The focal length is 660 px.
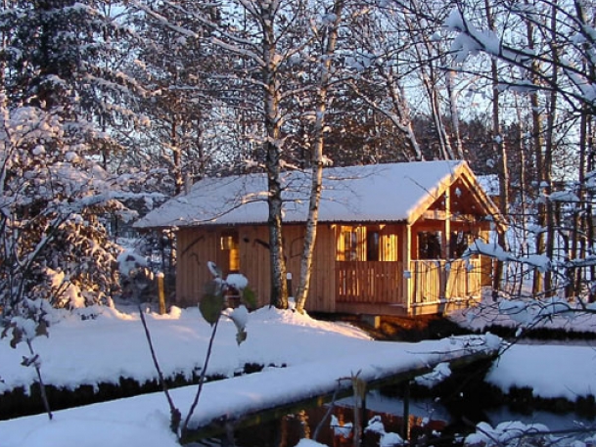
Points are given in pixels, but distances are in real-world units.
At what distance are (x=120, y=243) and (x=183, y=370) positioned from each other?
1555 cm

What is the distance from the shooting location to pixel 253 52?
608 inches

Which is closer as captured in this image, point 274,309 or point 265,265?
point 274,309

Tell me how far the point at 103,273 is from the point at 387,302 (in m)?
6.80

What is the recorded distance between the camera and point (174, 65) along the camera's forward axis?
2124 centimetres

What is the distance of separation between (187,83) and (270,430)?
46.6 ft

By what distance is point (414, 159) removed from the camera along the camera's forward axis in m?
25.8

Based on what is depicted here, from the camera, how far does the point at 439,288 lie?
17.3m

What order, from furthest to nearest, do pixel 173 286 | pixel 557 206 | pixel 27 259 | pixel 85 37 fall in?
1. pixel 173 286
2. pixel 85 37
3. pixel 27 259
4. pixel 557 206

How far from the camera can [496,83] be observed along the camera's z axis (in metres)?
4.01

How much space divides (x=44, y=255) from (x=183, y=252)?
652cm

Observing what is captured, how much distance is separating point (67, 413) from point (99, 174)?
9.88m

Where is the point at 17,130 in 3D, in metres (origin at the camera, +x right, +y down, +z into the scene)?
(-5.33, -1.76, 12.51)

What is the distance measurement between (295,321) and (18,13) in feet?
33.2

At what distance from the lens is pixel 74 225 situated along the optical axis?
47.8 ft

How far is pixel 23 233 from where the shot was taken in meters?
13.3

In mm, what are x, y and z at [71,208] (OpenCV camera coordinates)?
(-4026, -261, 11762)

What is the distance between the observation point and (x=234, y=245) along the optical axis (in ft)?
66.9

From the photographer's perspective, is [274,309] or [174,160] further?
[174,160]

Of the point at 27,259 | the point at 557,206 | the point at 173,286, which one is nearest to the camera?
the point at 557,206

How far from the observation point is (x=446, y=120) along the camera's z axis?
1130 inches

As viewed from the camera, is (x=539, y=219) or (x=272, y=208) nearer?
(x=539, y=219)

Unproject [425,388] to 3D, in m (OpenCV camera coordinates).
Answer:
(2.21, 2.88, 11.59)
